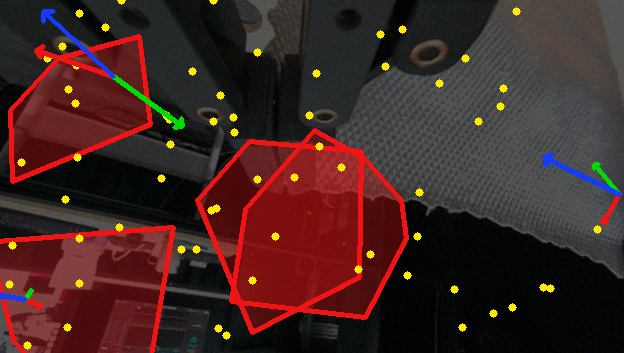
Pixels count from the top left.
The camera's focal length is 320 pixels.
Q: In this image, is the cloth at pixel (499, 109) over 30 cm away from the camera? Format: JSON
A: {"result": false}
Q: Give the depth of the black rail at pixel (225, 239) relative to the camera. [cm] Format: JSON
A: {"result_cm": 96.1}
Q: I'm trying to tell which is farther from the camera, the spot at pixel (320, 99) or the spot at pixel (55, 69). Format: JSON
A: {"result": "spot at pixel (55, 69)"}
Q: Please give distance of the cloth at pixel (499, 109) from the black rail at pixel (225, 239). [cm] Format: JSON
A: {"result_cm": 89.2}
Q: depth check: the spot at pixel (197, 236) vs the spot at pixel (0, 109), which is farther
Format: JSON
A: {"result": "spot at pixel (0, 109)"}
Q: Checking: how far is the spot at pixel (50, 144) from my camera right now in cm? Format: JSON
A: {"result_cm": 157.7}
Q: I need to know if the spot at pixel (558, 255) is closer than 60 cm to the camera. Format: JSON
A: {"result": false}
